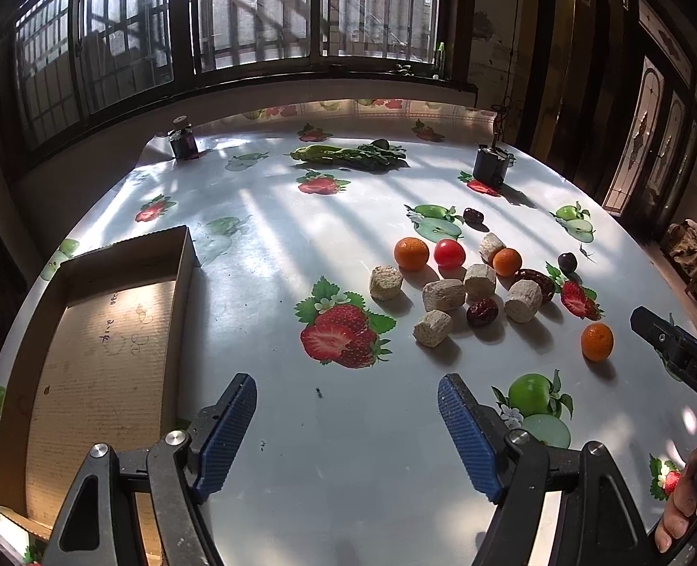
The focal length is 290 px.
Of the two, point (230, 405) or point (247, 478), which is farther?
point (247, 478)

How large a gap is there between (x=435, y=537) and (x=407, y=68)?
1525mm

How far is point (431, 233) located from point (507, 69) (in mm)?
1457

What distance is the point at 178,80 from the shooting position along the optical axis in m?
0.969

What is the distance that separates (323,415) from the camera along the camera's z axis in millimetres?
176

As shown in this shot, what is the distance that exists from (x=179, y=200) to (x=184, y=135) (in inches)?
9.85

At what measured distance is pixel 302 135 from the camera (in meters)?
0.591

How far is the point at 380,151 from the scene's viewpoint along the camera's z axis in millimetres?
460

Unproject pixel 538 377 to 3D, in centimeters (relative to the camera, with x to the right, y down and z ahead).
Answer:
(15.6, 7.4, 19.3)

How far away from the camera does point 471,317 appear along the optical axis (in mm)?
225

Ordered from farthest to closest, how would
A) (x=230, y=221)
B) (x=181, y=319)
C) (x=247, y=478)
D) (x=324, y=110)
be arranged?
(x=324, y=110), (x=230, y=221), (x=181, y=319), (x=247, y=478)

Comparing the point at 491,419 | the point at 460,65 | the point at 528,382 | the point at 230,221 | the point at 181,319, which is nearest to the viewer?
the point at 491,419

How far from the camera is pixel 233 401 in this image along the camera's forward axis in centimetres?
8.9

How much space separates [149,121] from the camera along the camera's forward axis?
0.955m

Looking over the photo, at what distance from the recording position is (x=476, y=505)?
129 millimetres

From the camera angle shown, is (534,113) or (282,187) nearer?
(282,187)

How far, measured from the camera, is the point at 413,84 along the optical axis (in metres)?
1.082

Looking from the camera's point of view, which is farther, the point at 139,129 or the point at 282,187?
the point at 139,129

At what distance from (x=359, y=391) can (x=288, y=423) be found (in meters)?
0.052

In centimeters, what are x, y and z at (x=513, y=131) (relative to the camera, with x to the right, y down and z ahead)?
(87.3, -82.0, 122.8)

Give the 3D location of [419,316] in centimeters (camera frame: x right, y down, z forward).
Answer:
(5.9, 2.7, 23.8)

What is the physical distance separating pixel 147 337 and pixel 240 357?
0.095 m

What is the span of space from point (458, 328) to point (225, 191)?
14.45 inches
